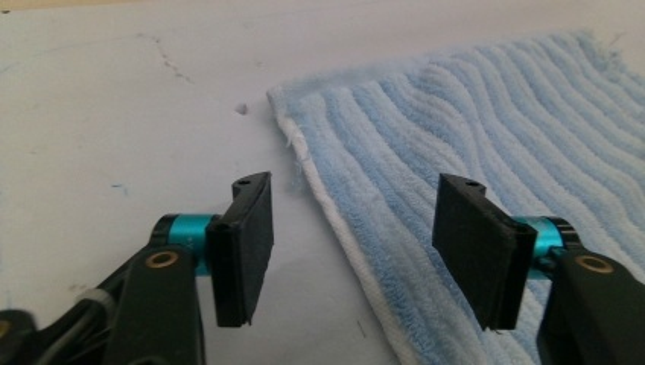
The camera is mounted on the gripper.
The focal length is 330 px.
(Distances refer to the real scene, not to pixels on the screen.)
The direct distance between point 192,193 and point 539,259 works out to 11 cm.
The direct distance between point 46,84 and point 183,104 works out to 6 cm.
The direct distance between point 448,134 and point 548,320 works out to 11 cm.
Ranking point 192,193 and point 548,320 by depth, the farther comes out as point 192,193.
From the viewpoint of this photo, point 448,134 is 17 cm away.
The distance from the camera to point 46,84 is 14 cm.
